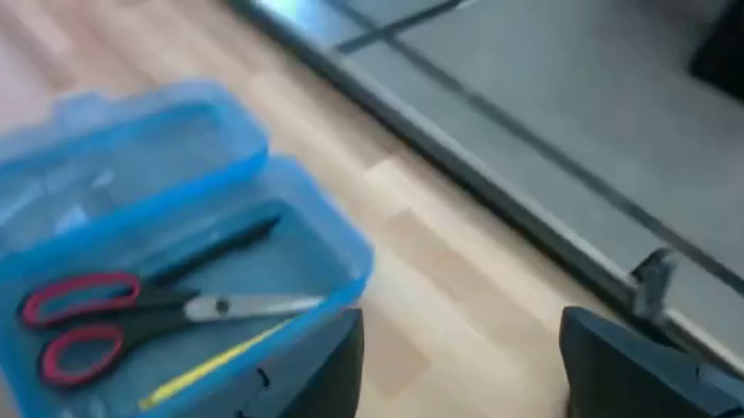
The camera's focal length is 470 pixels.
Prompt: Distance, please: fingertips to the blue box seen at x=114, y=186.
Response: 38.5 cm.

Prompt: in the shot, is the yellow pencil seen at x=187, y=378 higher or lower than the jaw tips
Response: Lower.

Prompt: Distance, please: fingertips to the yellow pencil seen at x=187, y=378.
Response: 24.2 cm.

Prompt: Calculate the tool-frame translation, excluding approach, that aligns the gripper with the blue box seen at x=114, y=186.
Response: Left 26.9 cm / down 2.5 cm.

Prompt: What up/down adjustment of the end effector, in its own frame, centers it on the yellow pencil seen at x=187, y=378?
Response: Down 11.5 cm.

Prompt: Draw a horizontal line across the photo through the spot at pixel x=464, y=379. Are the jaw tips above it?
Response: Yes.

